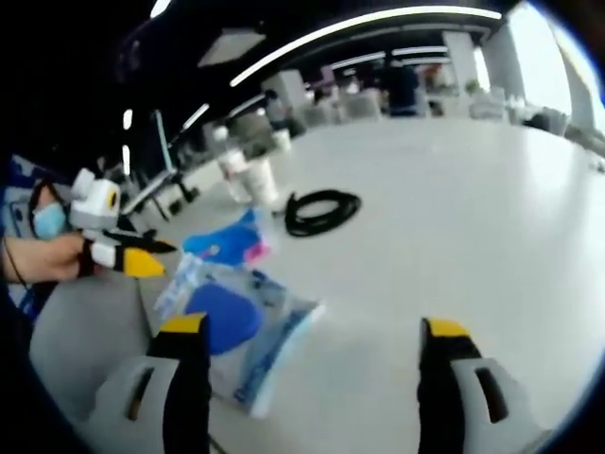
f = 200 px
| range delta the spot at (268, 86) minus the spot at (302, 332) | 354.0 cm |
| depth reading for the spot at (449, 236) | 17.8 cm |
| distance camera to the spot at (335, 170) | 42.6 cm |
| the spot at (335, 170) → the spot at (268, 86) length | 468.6 cm |
